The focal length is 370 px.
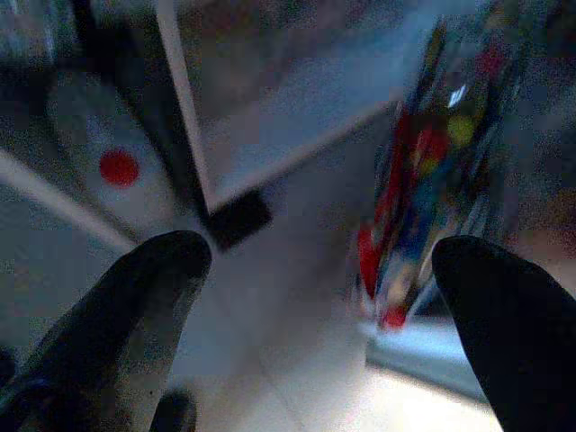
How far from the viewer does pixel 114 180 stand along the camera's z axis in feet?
1.567

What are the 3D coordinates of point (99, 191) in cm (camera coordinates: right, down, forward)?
(-25.1, -2.7, 48.4)

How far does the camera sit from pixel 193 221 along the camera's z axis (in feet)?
2.066

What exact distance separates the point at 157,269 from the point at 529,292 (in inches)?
2.93

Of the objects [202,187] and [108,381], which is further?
[202,187]

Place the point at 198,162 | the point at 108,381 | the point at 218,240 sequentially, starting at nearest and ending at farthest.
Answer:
the point at 108,381 < the point at 198,162 < the point at 218,240

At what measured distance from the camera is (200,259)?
0.100m

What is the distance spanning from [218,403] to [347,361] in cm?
22.1

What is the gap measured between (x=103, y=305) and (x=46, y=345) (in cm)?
1.0

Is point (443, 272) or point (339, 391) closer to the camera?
point (443, 272)

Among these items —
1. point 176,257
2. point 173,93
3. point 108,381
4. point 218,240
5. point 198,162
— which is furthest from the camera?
point 218,240

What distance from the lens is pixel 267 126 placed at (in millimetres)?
613

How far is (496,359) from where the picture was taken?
0.075m

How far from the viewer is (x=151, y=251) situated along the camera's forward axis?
0.268 feet

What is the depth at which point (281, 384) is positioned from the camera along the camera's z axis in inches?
23.23

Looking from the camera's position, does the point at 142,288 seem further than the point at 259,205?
No

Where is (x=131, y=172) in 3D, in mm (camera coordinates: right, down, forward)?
(-208, -52, 486)

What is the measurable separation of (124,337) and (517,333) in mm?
72

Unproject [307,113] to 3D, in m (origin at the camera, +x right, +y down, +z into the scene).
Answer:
(0.034, -0.171, 0.637)

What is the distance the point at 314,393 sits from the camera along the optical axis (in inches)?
23.35

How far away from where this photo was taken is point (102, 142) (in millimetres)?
439

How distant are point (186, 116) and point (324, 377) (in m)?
0.462
